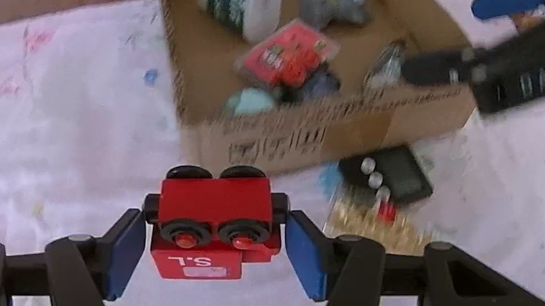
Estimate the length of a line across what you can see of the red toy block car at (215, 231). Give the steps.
Real size ≈ 3.7 cm
Opposite edges: (215, 178), (215, 278)
Apparent size = 278 - 178 = 100 px
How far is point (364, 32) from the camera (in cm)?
39.9
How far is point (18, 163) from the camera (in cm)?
31.8
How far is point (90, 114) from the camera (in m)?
0.353
